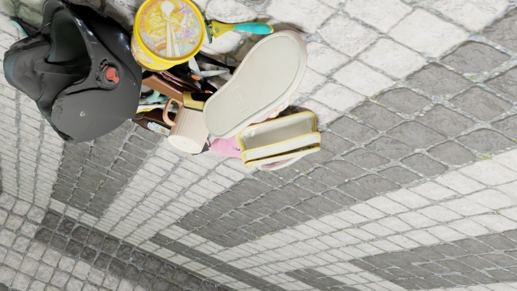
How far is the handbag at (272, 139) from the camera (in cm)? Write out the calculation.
Edge pixels: (240, 154), (320, 133)
Actual size ≈ 16.9 cm
Size in pixels = √((320 − 240)² + (154 − 133)²) = 83 px
Focal length ≈ 570 px
Depth = focal length × actual size / size in pixels = 570 × 16.9 / 83 = 116.1 cm
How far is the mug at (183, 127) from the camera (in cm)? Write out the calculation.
Edge pixels: (169, 100), (200, 152)
Actual size ≈ 13.2 cm
Size in pixels = √((200 − 169)² + (152 − 100)²) = 61 px
Depth = focal length × actual size / size in pixels = 570 × 13.2 / 61 = 123.3 cm
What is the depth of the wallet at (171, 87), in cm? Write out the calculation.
Edge pixels: (143, 75), (201, 91)
Actual size ≈ 12.2 cm
Size in pixels = √((201 − 143)² + (91 − 75)²) = 60 px
Depth = focal length × actual size / size in pixels = 570 × 12.2 / 60 = 115.9 cm
